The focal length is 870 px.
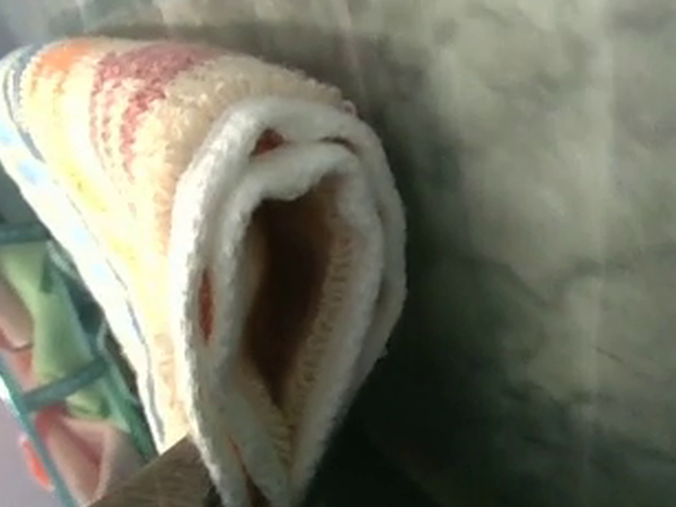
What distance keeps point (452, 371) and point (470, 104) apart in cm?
3.8

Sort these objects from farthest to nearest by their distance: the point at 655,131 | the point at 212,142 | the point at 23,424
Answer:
1. the point at 23,424
2. the point at 212,142
3. the point at 655,131

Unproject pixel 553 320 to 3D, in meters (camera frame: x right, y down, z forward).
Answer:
(0.018, 0.006, 0.073)

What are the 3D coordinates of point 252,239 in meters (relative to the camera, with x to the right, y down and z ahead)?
(-0.009, -0.001, 0.088)

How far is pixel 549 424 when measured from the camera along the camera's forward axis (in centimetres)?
8.2

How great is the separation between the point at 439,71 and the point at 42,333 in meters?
0.47

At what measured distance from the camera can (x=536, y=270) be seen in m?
0.07

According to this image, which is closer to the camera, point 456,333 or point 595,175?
point 595,175

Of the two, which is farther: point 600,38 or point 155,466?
point 155,466

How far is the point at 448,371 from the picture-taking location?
0.10m

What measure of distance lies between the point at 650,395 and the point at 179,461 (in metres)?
0.05

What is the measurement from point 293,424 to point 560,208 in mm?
40

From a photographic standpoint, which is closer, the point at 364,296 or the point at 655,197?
the point at 655,197

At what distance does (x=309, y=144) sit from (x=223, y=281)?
16 millimetres

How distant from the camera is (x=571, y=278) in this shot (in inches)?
2.66

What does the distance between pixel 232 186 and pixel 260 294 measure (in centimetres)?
1.4

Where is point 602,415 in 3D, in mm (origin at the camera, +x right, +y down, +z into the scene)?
(22, 14, 72)

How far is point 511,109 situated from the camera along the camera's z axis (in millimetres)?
65

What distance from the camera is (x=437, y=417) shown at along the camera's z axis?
110 millimetres

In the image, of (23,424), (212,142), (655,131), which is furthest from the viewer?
(23,424)

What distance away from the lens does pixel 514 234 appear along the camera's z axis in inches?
2.87

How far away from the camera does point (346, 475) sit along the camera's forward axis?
9.3cm

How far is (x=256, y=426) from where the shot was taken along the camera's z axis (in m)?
0.09
